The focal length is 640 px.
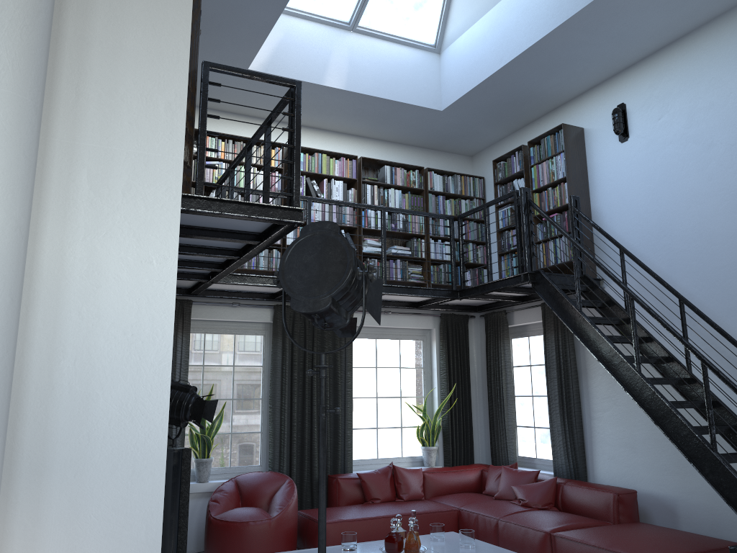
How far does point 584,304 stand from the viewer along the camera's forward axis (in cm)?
569

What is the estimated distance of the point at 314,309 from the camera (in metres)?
2.33

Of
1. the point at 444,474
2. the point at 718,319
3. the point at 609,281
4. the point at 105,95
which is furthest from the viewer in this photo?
the point at 444,474

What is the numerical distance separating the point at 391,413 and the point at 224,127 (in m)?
3.79

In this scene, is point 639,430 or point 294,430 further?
point 294,430

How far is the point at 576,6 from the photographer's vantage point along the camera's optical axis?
5342 millimetres

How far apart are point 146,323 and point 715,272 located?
4820mm

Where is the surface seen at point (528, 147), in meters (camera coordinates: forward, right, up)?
(7.05, 1.77, 1.15)

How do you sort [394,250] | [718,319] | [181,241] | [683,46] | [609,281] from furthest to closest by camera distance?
[394,250], [609,281], [683,46], [718,319], [181,241]

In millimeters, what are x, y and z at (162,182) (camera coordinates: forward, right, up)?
(2027, -655, 217)

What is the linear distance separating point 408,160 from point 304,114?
1.56 m

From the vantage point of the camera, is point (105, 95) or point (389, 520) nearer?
point (105, 95)

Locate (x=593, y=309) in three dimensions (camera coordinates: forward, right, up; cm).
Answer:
(637, 225, -59)

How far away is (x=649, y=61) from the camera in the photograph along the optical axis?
602 cm

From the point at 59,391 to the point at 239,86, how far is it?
17.1 ft

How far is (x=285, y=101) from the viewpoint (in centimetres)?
419

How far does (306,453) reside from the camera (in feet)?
21.7

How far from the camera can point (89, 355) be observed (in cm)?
183

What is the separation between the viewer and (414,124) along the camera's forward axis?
295 inches

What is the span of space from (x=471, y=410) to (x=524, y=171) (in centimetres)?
287

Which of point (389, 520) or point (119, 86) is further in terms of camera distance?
point (389, 520)

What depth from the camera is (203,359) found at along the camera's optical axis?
21.7 ft

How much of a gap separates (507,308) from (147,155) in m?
6.12
